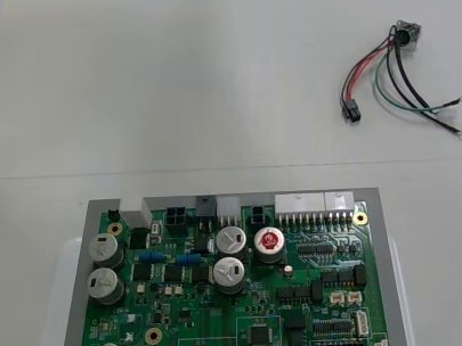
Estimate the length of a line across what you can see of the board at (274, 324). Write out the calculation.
True size ≈ 17.2 cm
Opposite edges: (83, 333), (384, 320)
Size in pixels = √((384 − 83)² + (333 − 320)²) = 301 px
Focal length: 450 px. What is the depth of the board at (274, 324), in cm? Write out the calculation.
Distance from the camera = focal length × true size ÷ size in pixels = 450 × 17.2 ÷ 301 = 25.7 cm
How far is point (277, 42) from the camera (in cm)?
58.2
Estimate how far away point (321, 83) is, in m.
0.54
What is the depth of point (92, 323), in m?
0.26
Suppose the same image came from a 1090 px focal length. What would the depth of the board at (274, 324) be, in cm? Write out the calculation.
Distance from the camera = focal length × true size ÷ size in pixels = 1090 × 17.2 ÷ 301 = 62.3 cm
